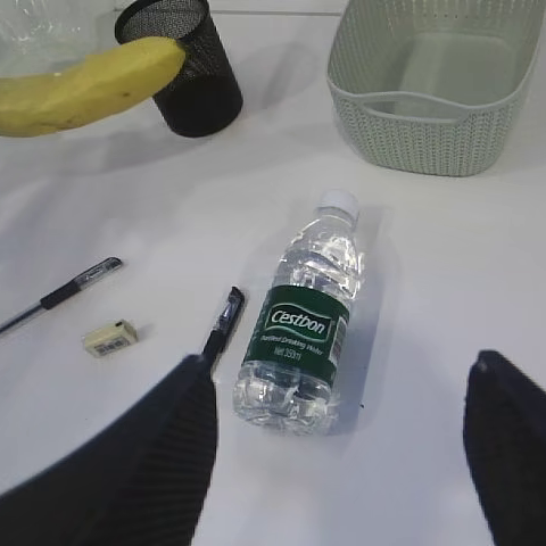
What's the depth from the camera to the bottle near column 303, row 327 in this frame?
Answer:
roughly 349 millimetres
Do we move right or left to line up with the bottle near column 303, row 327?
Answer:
left
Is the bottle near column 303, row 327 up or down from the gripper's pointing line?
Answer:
down
